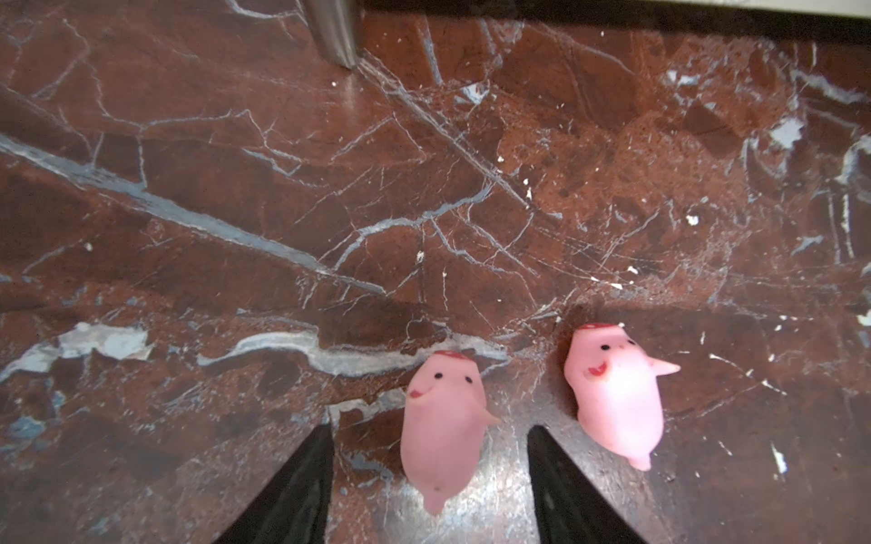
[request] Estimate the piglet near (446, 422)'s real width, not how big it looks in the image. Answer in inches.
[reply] about 1.2 in
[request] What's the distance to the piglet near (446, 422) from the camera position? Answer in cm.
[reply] about 10.5 cm
